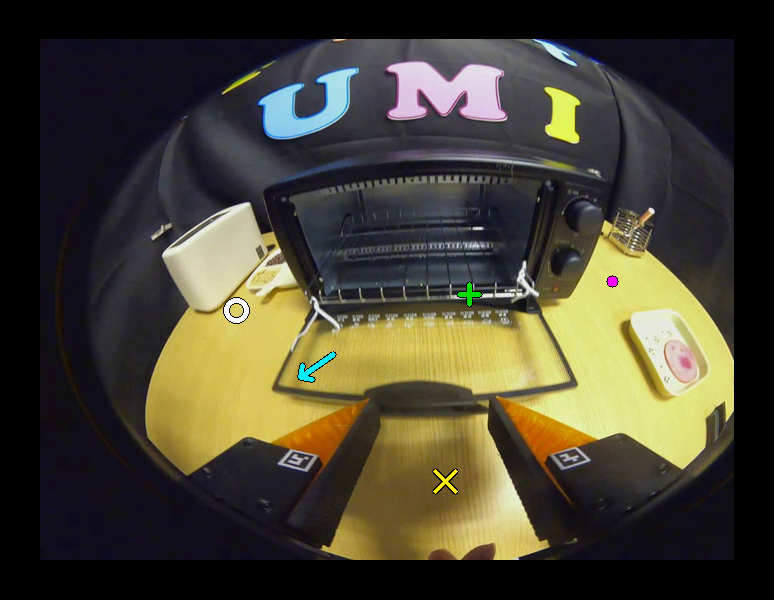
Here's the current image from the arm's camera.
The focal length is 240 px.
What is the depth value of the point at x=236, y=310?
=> 38.3 cm
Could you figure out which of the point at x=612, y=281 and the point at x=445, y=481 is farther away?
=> the point at x=612, y=281
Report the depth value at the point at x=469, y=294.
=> 24.1 cm
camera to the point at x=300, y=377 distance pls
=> 24.0 cm
